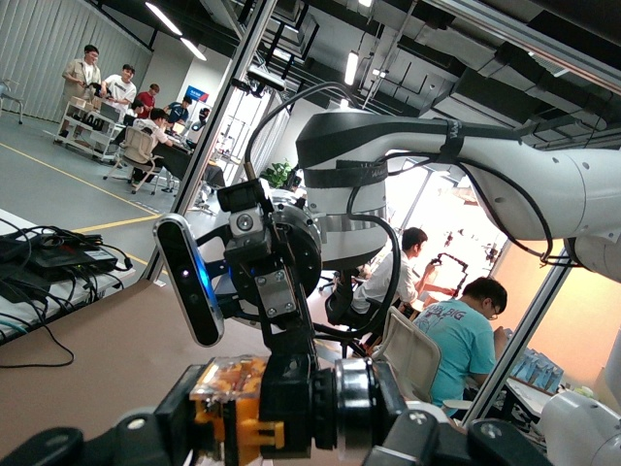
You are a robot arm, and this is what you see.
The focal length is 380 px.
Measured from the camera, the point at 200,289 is 26 centimeters away.
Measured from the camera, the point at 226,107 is 110 centimeters away.
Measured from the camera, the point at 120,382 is 75 centimeters away.
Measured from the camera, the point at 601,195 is 42 centimeters away.
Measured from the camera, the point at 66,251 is 102 centimeters away.
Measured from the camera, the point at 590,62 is 104 centimeters away.
